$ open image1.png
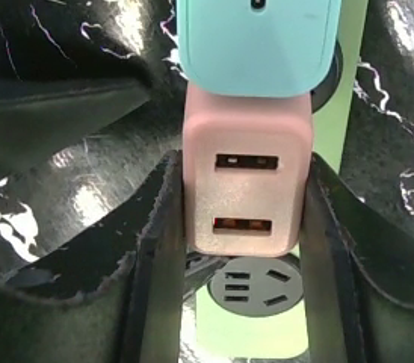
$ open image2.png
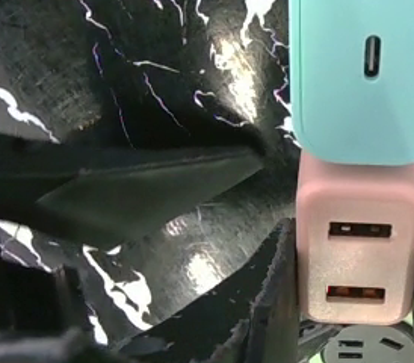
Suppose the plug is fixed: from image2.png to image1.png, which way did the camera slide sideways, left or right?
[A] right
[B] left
[A] right
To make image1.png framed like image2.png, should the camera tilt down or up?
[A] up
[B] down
[A] up
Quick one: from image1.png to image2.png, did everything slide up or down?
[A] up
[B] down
[B] down
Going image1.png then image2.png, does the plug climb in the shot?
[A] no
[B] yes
[A] no
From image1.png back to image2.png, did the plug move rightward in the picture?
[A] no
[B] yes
[B] yes
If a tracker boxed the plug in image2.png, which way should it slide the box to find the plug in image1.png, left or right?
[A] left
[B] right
[A] left
